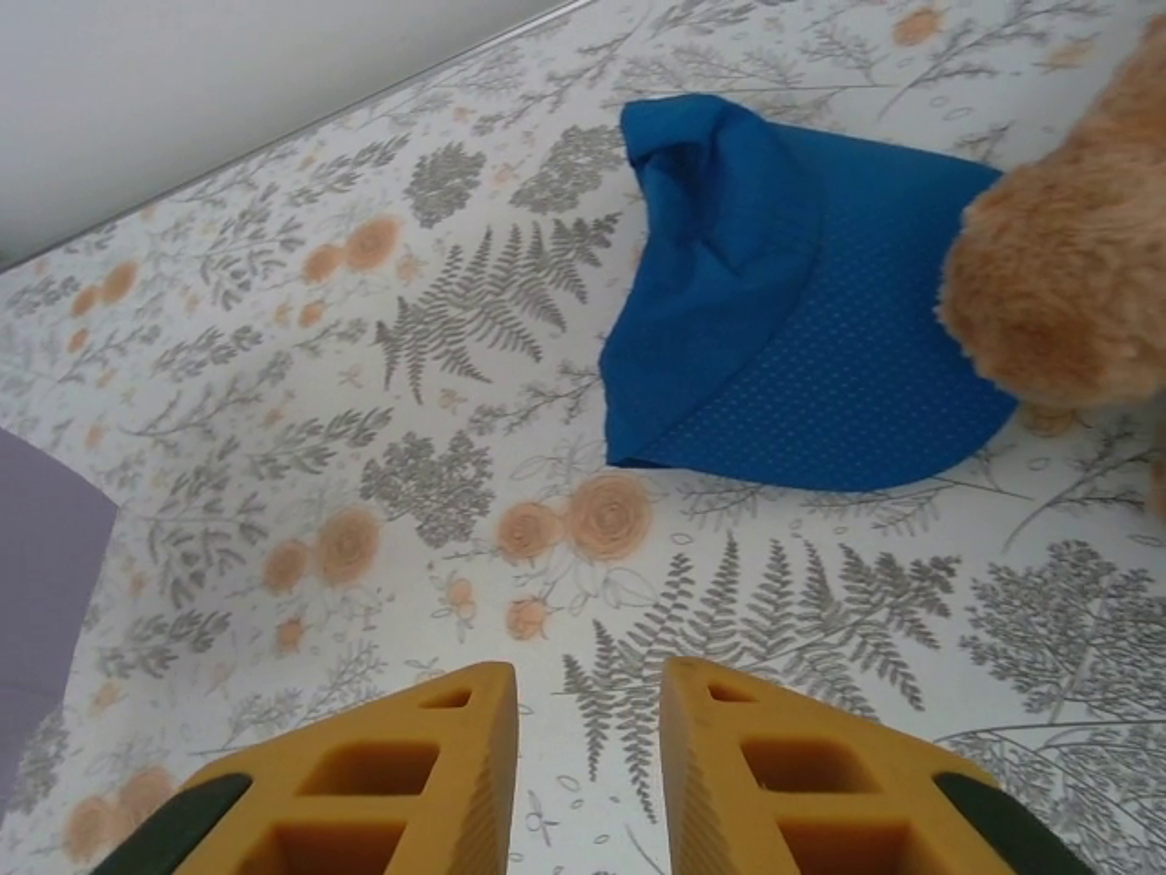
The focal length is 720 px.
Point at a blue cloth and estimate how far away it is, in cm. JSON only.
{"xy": [800, 329], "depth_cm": 26.0}
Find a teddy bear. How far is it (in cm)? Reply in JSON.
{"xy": [1075, 256], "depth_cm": 16.7}
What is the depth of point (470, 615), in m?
0.328
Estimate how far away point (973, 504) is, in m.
0.257
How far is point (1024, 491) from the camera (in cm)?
25.1
